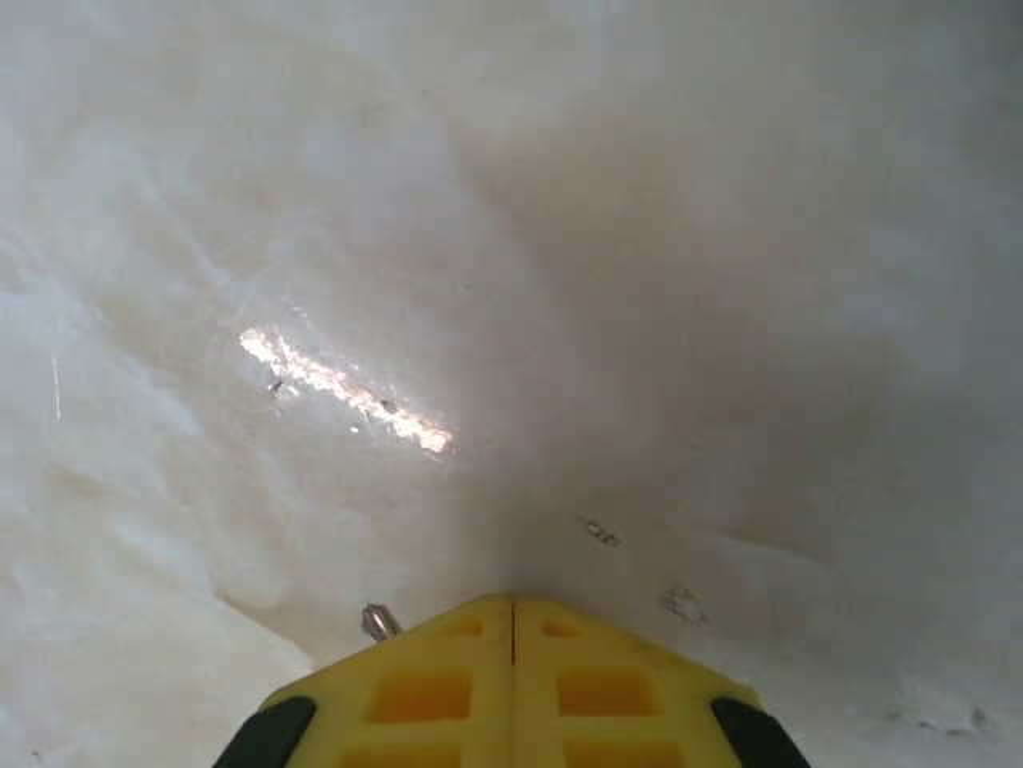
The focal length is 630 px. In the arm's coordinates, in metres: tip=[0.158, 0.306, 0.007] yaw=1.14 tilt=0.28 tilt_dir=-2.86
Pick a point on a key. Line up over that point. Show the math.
Key: pixel (379, 621)
Spot straight below the gripper: (517, 625)
Offset right in the picture ≈ -0.022 m
Offset up in the picture ≈ -0.002 m
Picture right, in the arm's axes = (cos(yaw), sin(yaw)) = (cos(1.14), sin(1.14)) = (0.418, 0.909)
Picture up, in the arm's axes = (-sin(yaw), cos(yaw)) = (-0.909, 0.418)
Move = offset right × picture right + offset up × picture up = -0.022 × (0.418, 0.909) + (-0.002) × (-0.909, 0.418) = (-0.007, -0.021) m
New position = tip + move = (0.158, 0.306) + (-0.007, -0.021) = (0.151, 0.285) m
Length of the move = √((-0.007)² + (-0.021)²) = 0.022 m
Lined up before the move (within 0.02 m)? 0.022 ≥ 0.02, so no
